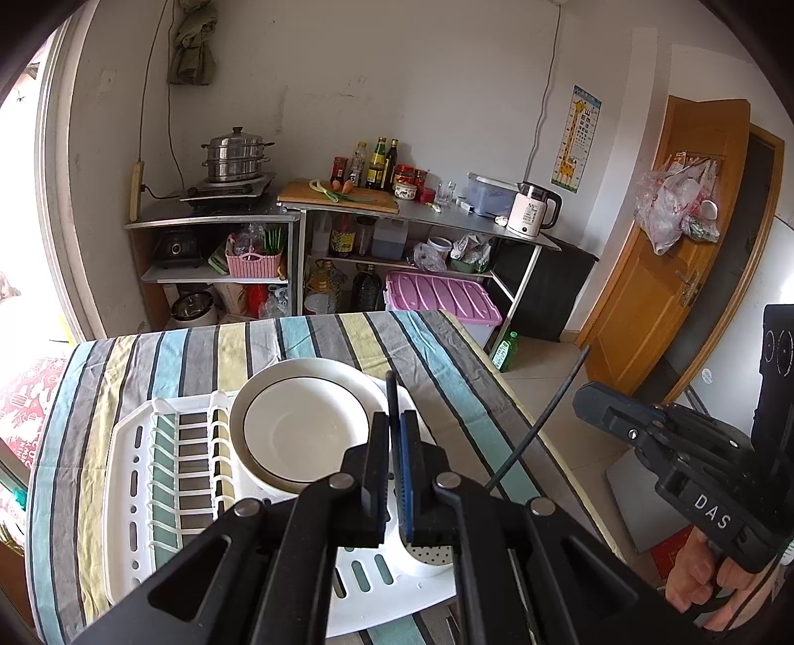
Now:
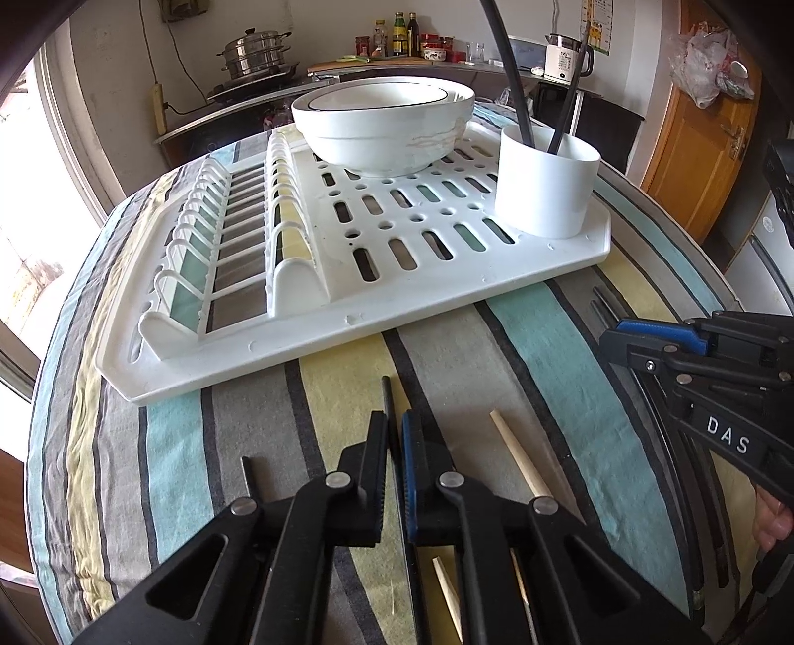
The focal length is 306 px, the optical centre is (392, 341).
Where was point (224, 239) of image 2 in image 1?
[183, 524]
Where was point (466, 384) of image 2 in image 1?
out of view
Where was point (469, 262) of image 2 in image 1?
[356, 602]
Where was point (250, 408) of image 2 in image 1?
out of view
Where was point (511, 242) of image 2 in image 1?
[391, 582]
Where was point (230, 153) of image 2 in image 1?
[178, 358]
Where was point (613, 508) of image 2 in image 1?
out of view
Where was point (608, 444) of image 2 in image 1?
out of view
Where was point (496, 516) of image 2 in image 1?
on the gripper
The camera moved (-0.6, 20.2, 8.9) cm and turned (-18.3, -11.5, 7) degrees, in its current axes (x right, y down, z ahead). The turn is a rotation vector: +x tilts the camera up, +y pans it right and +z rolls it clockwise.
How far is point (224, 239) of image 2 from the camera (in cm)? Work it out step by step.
In image 1: (183, 524)
Lens distortion: too large to triangulate
Depth ≈ 20.4 cm
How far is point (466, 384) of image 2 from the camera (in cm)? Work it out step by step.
In image 1: out of view, so can't triangulate
Depth ≈ 13.7 cm
